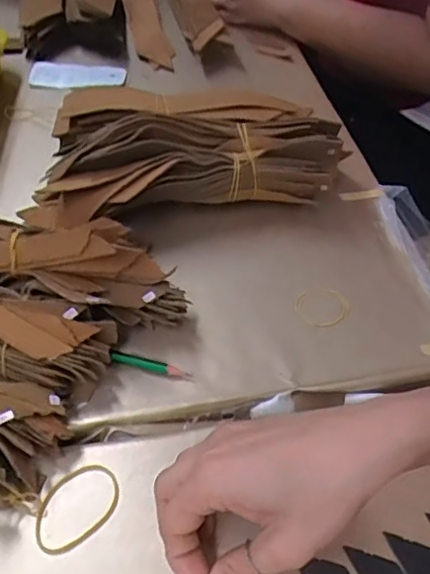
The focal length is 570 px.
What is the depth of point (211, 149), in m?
0.455
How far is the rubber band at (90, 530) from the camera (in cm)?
32.2
